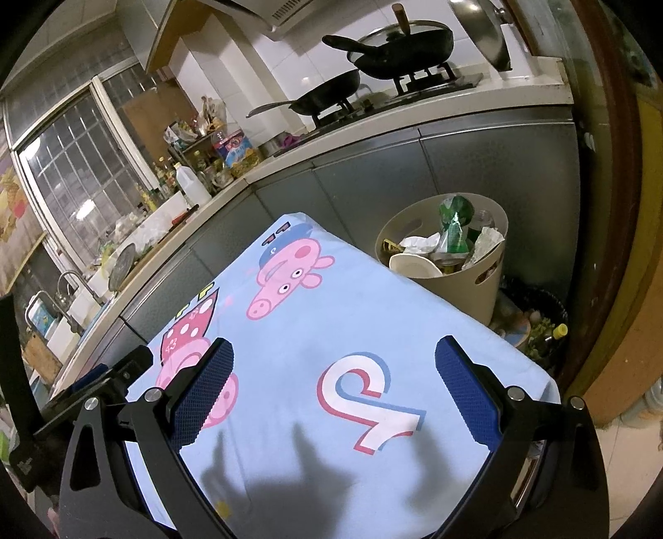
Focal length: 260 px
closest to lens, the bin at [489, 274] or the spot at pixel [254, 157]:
bin at [489, 274]
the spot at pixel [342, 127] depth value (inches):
24.2
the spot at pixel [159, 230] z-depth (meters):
1.092
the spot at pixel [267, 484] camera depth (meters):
0.179
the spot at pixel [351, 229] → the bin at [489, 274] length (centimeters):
60.4
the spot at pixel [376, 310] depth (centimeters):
27.3
